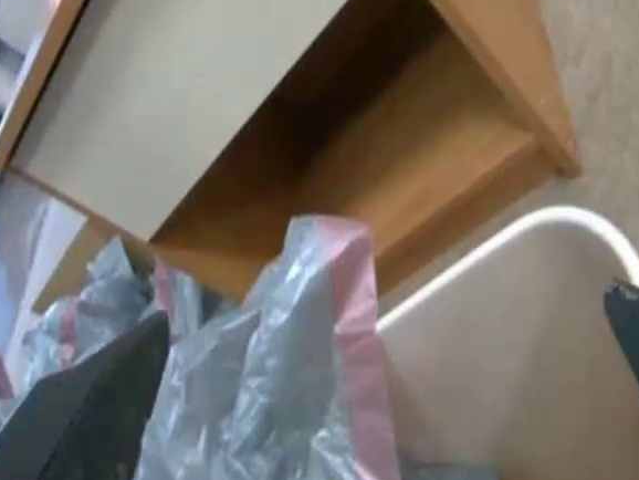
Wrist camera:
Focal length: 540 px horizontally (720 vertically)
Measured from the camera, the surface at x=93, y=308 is 101.7 centimeters away.
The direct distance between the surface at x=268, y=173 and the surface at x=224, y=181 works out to 8.9 centimeters.
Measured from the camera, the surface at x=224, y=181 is 74.4 centimeters away.
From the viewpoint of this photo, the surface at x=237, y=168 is 77.0 centimeters away.
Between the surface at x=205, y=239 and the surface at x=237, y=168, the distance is 12.1 centimeters.
